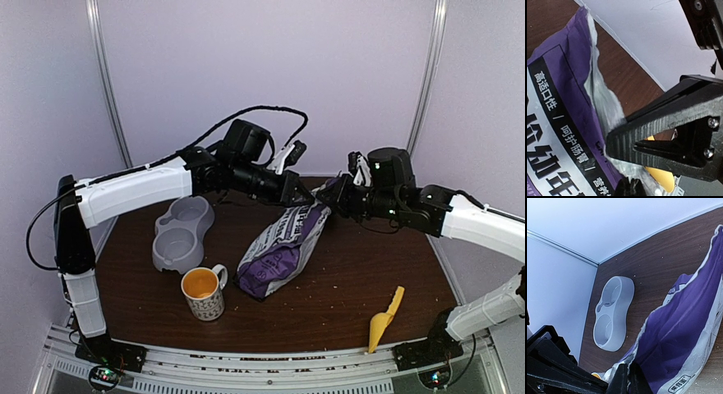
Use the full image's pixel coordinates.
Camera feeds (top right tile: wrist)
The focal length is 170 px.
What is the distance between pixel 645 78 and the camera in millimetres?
577

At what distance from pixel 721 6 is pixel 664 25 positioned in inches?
19.26

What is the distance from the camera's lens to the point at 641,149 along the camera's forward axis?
0.10 meters

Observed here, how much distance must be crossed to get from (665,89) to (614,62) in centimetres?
26.3

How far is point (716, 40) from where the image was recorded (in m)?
0.09

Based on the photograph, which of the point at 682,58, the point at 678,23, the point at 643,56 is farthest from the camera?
the point at 643,56

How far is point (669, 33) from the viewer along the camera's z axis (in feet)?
1.76

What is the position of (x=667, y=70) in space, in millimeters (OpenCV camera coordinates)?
(159, -102, 624)

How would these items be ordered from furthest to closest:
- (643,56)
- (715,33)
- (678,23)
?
(643,56), (678,23), (715,33)

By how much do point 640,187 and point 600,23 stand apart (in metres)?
0.62

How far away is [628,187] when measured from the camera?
81 mm

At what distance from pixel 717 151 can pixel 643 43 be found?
55.5 cm

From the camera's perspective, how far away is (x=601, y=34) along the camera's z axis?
1.773 feet

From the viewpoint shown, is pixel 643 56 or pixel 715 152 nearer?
pixel 715 152

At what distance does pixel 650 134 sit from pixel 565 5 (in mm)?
566

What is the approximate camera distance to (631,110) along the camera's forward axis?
0.48m

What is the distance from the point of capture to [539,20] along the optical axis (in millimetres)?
416

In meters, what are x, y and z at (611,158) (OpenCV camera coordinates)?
(-0.008, 0.037, 0.099)

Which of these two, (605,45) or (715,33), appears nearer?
(715,33)

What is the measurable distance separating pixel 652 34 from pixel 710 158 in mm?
536

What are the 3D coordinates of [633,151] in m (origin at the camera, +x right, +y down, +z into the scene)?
(0.005, 0.031, 0.096)

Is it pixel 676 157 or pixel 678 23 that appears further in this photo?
pixel 678 23

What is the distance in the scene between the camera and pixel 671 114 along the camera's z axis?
9.0 cm
